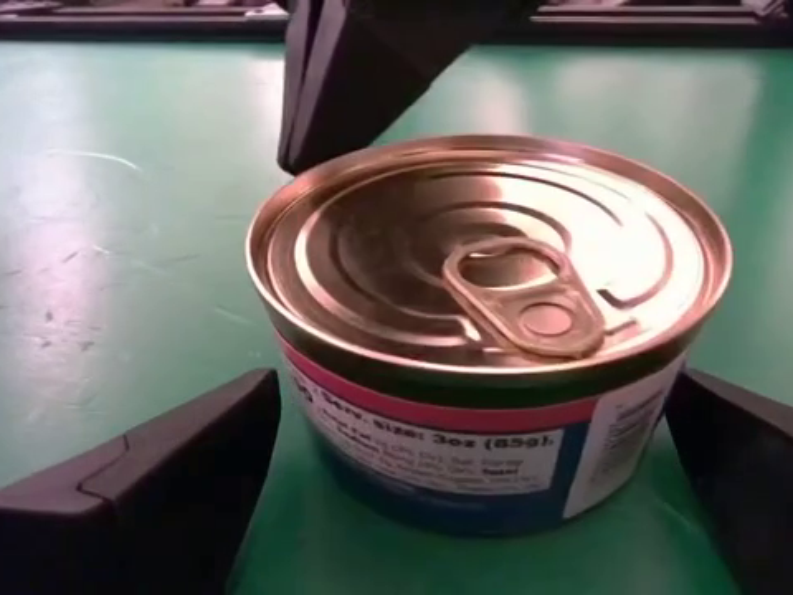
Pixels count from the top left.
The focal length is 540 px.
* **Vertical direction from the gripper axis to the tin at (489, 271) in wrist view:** up
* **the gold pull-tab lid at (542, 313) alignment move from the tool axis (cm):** right 0.7, up 2.7
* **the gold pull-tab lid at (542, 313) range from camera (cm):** 7.9
